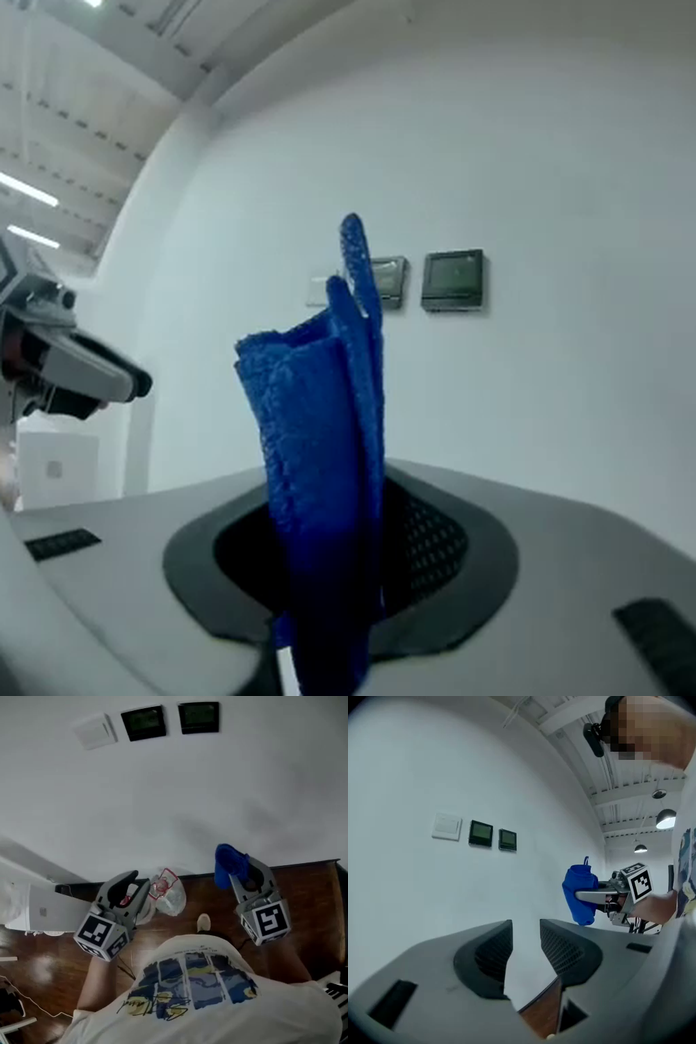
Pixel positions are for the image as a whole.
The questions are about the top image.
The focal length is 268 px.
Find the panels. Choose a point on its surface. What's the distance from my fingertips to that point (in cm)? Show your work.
Where the fingertips would meet: pixel (337, 454), depth ≈ 10.7 cm
Panels: pixel (456, 282), depth ≈ 36.0 cm
Forward = object depth - fingertip depth = 36.0 - 10.7 = 25.3 cm
Right of the fingertips ≈ 15.1 cm
Down from the fingertips ≈ -11.6 cm
Total distance = √(forward² + right² + down²) = √(25.3² + 15.1² + (-11.6)²) = 31.7 cm
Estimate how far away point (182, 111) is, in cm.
141.0
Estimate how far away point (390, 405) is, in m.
0.374
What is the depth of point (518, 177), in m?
0.350
